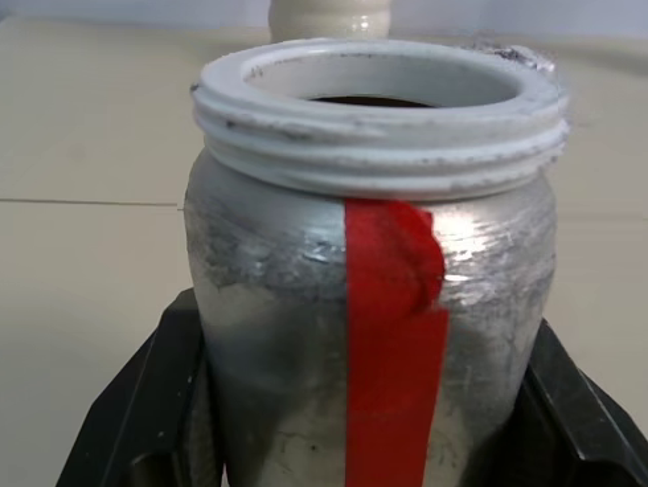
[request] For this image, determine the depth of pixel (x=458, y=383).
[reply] 5.8 cm.
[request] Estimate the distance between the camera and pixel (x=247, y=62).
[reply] 6.8 cm.
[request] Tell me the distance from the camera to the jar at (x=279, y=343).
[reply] 5.7 cm.
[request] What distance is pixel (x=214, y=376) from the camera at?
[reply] 6.7 cm.
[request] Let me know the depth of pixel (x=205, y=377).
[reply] 6.7 cm.
